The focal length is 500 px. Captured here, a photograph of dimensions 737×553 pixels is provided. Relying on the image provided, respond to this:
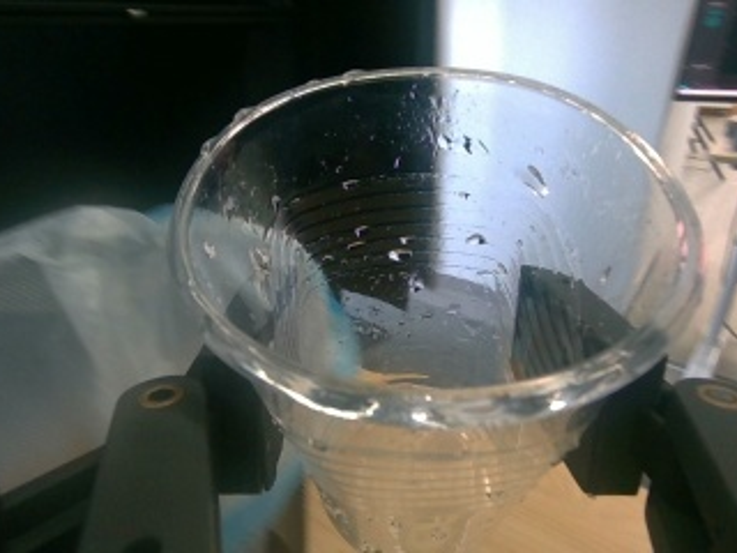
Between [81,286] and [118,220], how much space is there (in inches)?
1.91

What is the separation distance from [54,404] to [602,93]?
152.4 cm

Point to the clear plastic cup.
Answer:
[431,312]

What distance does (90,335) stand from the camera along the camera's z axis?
32.2 centimetres

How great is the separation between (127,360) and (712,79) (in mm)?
1720

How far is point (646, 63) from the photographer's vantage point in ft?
4.461

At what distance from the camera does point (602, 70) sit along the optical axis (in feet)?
4.549

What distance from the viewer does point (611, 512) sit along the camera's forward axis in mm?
436

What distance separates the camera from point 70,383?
31.7 centimetres

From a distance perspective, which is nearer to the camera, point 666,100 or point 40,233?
point 40,233

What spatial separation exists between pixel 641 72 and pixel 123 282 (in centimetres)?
150.0

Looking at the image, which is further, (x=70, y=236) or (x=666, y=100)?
(x=666, y=100)

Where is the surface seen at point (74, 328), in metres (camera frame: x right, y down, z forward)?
(-0.188, 0.033, 0.318)

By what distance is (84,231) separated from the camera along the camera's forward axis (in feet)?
1.047

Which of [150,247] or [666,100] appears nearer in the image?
[150,247]

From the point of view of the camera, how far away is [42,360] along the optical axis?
30.9 centimetres

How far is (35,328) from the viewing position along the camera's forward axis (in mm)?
307

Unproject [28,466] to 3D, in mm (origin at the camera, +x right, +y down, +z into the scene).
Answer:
(-210, 117, 306)
